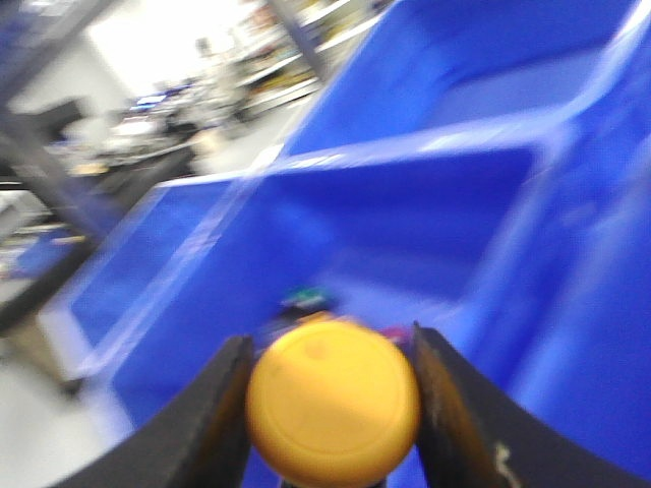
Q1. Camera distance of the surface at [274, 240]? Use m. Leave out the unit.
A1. 0.659

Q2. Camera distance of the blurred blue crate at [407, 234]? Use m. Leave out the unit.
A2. 0.541

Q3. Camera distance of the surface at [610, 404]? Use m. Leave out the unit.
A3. 0.237

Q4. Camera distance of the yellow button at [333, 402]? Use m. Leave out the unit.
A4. 0.105

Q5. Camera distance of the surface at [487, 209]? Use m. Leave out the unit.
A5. 0.416

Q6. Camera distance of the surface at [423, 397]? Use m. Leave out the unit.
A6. 0.102

